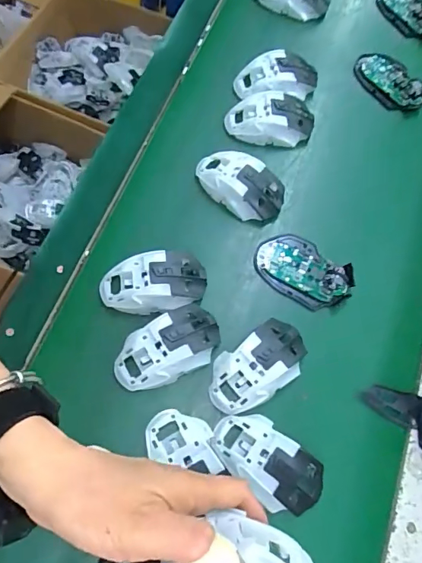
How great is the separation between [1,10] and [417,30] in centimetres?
136.3

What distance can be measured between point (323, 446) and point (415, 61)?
56.0cm

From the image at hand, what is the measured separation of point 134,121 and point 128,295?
249 millimetres

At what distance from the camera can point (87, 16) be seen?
1190mm

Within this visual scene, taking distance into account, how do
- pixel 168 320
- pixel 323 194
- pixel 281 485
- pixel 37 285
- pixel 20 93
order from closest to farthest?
pixel 281 485, pixel 168 320, pixel 37 285, pixel 323 194, pixel 20 93

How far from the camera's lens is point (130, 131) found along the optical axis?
599mm

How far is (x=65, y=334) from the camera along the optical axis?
1.695 feet

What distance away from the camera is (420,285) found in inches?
21.28

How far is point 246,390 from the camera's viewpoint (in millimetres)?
466

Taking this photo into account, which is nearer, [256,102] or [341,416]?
[341,416]

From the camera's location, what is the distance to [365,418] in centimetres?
48.1

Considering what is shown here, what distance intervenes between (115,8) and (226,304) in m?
0.984

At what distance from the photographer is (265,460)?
1.429 feet

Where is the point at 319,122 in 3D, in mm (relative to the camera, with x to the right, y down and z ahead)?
(150, -218, 629)

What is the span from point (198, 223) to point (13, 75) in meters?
0.951

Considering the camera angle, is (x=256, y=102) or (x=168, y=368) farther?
(x=256, y=102)

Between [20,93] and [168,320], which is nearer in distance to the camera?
[168,320]

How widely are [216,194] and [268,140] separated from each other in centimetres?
11.1

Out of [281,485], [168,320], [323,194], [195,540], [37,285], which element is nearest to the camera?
[195,540]

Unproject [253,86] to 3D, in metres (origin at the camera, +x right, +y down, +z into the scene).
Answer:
(0.058, -0.264, 0.622)

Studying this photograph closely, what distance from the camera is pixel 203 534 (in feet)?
0.695

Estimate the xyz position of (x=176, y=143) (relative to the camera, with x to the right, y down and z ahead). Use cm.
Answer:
(-4.6, -18.4, 61.4)

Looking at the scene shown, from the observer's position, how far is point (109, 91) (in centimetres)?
110.1
